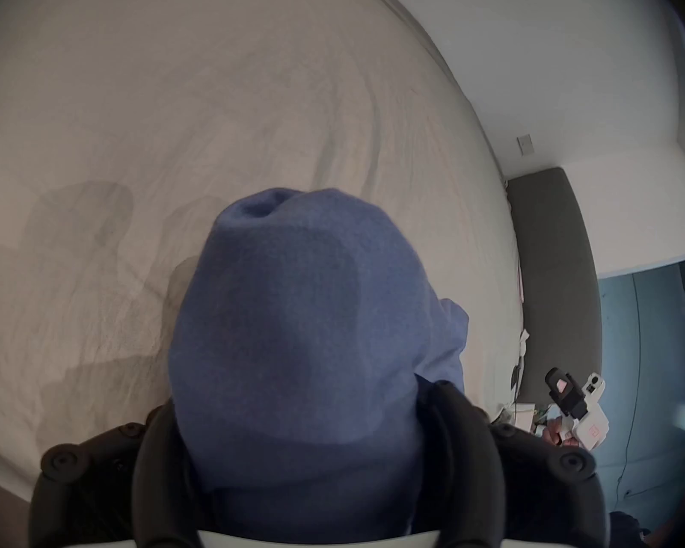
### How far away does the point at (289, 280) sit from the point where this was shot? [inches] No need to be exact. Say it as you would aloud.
two inches

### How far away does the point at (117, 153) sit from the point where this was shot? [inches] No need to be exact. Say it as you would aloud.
three inches

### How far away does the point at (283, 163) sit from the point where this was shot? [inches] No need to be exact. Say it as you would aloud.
five inches

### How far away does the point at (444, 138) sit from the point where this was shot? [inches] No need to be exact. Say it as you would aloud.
sixteen inches

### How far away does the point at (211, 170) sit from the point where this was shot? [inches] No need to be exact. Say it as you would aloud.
four inches

